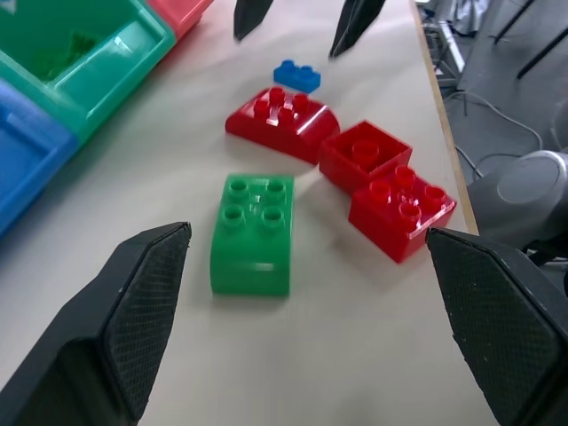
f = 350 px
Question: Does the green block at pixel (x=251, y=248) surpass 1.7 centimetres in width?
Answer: Yes

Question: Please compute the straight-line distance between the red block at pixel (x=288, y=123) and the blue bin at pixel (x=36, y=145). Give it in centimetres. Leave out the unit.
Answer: 12.5

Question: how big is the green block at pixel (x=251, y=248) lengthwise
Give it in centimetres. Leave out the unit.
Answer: 5.6

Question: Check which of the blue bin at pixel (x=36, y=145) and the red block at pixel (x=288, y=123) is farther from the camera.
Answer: red block

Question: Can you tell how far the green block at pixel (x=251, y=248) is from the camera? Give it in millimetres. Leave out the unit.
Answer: 140

